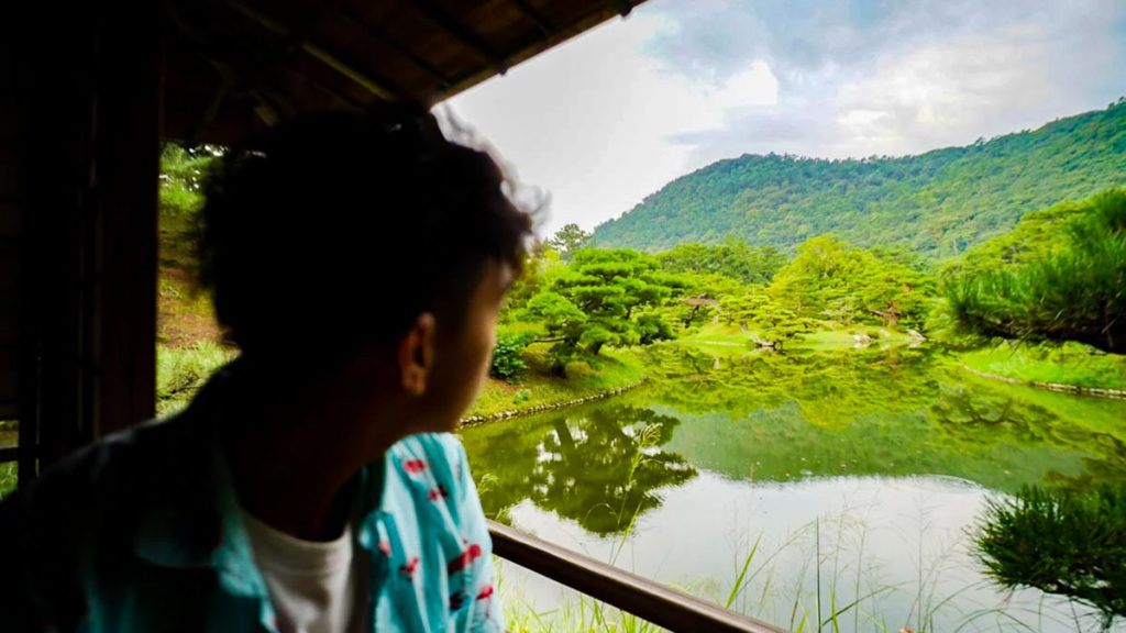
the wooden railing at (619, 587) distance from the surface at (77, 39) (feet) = 5.1
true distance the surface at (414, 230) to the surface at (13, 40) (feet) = 3.5
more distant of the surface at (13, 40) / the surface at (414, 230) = surface at (13, 40)
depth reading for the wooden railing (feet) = 4.2
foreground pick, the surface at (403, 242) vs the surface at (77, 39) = surface at (403, 242)
